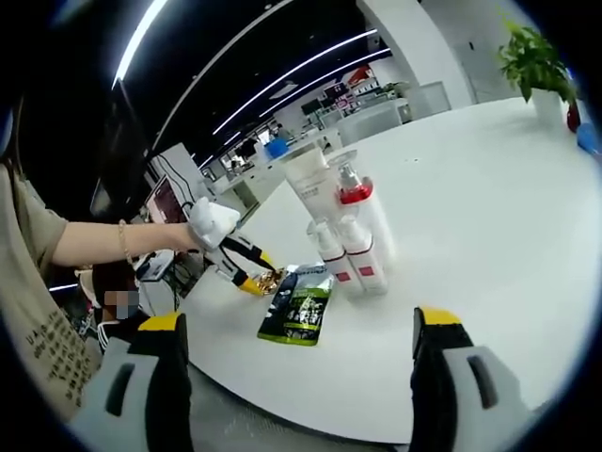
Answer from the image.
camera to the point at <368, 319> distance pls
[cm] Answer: The camera is 21.0 centimetres from the point at <368, 319>.
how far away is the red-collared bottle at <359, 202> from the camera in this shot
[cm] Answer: Its depth is about 20.7 centimetres.
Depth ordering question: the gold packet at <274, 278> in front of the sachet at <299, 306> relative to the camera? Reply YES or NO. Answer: NO
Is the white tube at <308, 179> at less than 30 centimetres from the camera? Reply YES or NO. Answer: YES
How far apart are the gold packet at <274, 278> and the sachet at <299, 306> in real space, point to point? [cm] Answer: roughly 11.6 centimetres
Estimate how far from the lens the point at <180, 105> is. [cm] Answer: The depth is 267.7 centimetres.
